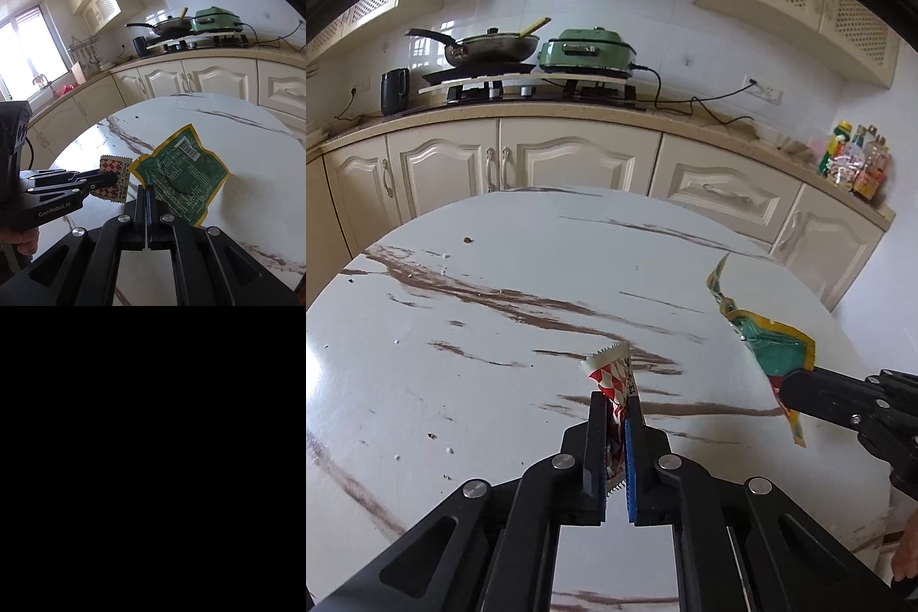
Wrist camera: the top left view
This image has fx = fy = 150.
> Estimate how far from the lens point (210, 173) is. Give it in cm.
approx. 14.1 cm
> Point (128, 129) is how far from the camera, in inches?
approx. 13.0 in
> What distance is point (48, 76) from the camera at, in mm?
approx. 1244 mm
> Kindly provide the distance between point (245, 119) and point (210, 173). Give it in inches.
approx. 6.6 in
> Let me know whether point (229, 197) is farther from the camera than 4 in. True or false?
true
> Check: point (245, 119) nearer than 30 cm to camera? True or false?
true
